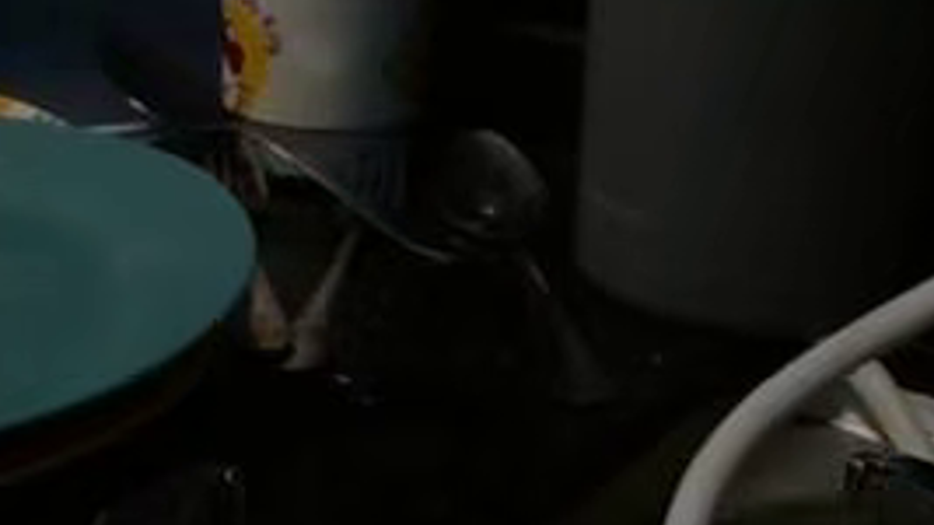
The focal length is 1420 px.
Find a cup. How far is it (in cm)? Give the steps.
Position in the image: (327, 26)
Edges: (225, 36), (428, 36)
Apparent size = 428 − 225 = 203 px
Physical size ≈ 7.7 cm
Depth = focal length × physical size ÷ apparent size = 1420 × 7.7 ÷ 203 = 53.9 cm
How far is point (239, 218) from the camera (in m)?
0.39
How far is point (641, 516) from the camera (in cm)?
37.0
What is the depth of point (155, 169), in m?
0.42
